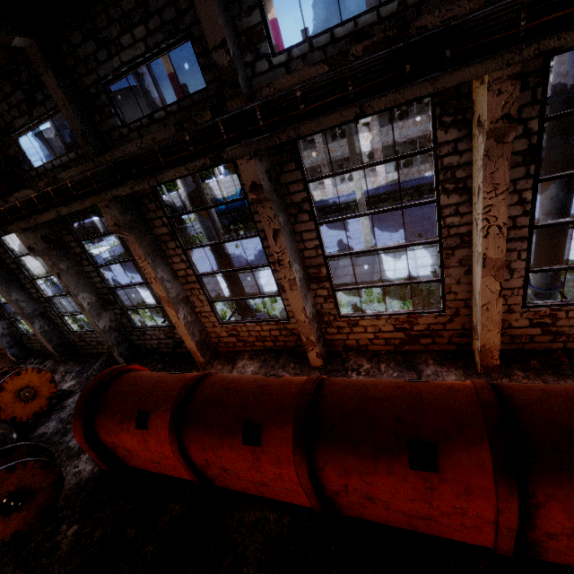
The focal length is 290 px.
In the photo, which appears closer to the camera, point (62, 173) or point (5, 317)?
point (62, 173)

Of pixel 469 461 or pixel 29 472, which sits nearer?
pixel 469 461

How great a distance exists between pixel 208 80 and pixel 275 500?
9.25 meters

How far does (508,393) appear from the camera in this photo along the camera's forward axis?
4.52 meters

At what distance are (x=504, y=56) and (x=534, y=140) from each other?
192cm

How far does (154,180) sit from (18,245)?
45380mm

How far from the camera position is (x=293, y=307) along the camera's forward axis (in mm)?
8039

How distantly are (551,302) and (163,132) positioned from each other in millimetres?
9714

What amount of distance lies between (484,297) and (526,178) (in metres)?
2.46

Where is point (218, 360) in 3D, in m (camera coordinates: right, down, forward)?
(-2.60, 2.80, 10.88)

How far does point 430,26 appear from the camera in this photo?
13.9ft

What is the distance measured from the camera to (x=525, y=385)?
4.71 m

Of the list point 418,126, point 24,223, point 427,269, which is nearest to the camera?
point 24,223

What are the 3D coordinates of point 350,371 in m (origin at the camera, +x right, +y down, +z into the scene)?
(1.88, 2.52, 8.53)

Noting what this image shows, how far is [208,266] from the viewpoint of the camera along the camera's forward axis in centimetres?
2275

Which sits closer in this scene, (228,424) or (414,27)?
(414,27)

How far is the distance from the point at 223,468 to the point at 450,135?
8.18 m

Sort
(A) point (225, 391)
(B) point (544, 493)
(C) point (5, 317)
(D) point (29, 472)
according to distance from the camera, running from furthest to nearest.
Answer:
(C) point (5, 317) → (D) point (29, 472) → (A) point (225, 391) → (B) point (544, 493)

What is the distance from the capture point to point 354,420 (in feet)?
16.1

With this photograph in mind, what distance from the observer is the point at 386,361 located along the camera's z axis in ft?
28.0

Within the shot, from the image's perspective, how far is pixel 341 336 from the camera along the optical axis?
9125 mm

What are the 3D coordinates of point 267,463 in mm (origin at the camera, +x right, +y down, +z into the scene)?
(-365, 3334, 5430)

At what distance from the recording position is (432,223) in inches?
680
